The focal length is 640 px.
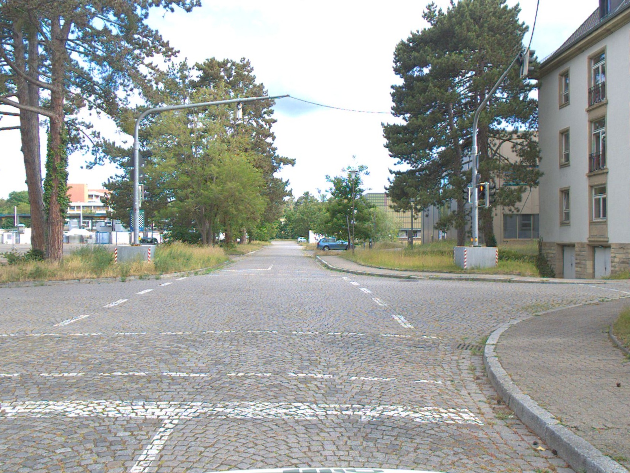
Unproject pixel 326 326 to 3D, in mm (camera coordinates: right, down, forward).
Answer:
(195, 1454, 10788)

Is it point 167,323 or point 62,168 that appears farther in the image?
point 62,168

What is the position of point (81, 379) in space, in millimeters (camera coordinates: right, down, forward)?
(-2549, 1484, 6887)

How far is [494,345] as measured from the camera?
8800mm

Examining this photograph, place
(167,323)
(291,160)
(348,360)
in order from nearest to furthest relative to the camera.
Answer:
(348,360) < (167,323) < (291,160)

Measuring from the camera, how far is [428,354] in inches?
344

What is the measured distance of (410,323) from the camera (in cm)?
1145

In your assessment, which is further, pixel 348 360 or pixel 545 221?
pixel 545 221

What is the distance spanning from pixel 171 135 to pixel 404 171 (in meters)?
24.0

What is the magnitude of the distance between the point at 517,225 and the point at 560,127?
95.2 feet

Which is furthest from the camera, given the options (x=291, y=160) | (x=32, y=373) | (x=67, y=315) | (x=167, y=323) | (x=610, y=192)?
(x=291, y=160)

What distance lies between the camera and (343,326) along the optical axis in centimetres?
1088

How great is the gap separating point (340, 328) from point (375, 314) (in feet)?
6.20

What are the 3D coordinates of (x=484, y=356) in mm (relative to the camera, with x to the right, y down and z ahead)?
(2291, 1554, 8672)

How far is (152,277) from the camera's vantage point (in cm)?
2351

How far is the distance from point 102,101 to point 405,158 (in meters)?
20.3

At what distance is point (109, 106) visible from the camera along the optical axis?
28.4 m

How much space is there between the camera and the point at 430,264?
93.1 ft

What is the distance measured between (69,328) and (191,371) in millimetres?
4434

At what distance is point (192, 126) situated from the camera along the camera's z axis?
5688cm

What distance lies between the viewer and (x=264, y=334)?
387 inches

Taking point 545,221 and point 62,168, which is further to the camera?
point 545,221

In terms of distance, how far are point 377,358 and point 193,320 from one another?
437 cm
